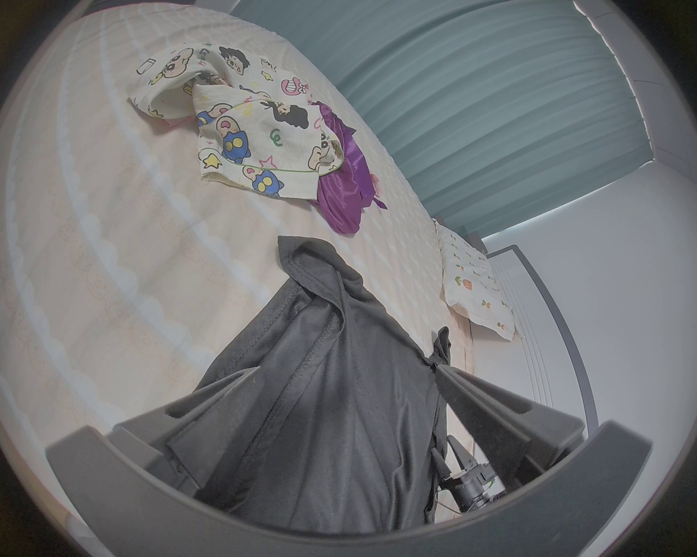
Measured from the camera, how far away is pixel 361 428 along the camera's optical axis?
18.1cm

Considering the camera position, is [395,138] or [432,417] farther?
[395,138]

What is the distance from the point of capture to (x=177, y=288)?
0.370 ft

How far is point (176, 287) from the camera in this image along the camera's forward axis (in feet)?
0.37

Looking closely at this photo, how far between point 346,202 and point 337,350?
20.5 centimetres

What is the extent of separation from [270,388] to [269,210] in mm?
186

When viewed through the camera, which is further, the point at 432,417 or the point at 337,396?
the point at 432,417

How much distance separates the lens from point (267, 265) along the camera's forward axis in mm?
180

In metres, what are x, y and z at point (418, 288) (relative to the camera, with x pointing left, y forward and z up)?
(-0.184, 0.475, -0.026)

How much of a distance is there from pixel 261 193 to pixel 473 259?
1.05m

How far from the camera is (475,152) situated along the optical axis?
100.0cm

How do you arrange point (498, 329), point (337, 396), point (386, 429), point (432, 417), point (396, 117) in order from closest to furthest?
point (337, 396) < point (386, 429) < point (432, 417) < point (498, 329) < point (396, 117)

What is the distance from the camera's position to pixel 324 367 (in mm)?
178

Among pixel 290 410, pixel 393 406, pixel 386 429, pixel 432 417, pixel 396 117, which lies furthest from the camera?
pixel 396 117

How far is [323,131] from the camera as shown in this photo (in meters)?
0.22

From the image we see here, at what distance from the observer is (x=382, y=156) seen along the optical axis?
759mm

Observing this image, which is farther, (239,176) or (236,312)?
(239,176)

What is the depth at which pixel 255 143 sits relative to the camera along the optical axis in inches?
7.12

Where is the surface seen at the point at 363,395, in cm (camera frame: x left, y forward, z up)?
(-1.8, 20.2, -13.9)

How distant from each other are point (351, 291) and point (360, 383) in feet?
0.38

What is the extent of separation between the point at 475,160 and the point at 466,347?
124.7cm

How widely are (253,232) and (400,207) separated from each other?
567mm

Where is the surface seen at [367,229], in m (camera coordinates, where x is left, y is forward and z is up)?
(-0.038, 0.366, 0.098)
